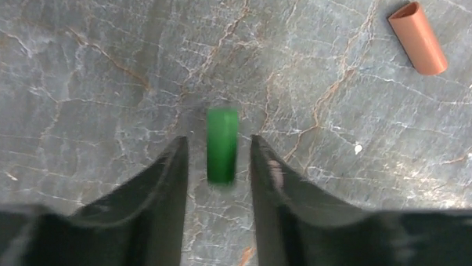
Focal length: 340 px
Q: does the tool need to go right to center on the brown cap seen at (x=408, y=21)
(yes/no)
A: yes
Q: How much space is there between your fingertips and the green cap seen at (x=221, y=117)?
A: ~1.3 cm
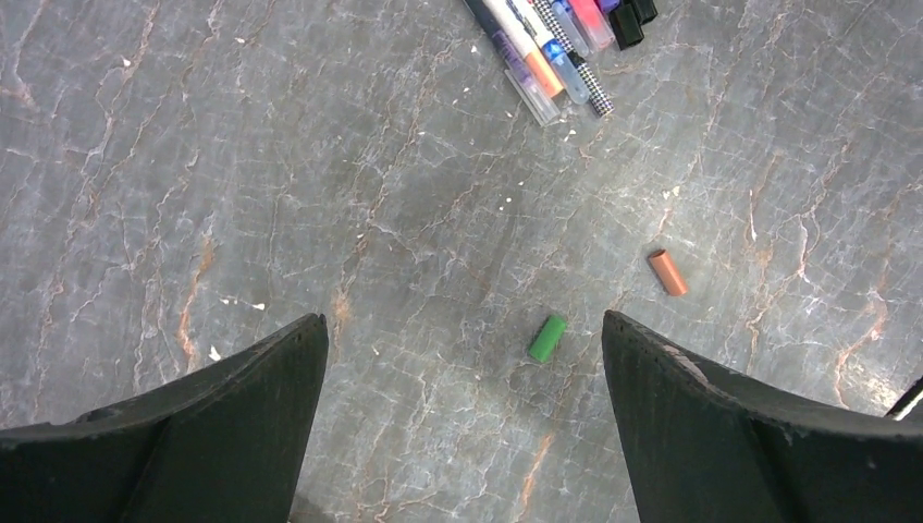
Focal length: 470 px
Q: does the tool need to go right to center on the brown cap
(yes/no)
A: yes
